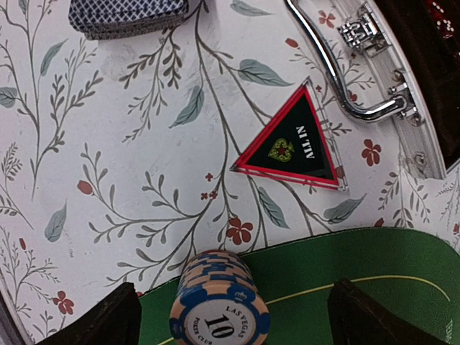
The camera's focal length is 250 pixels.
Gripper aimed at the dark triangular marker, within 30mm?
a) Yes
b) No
b)

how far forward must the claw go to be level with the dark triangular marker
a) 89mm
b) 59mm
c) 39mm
b)

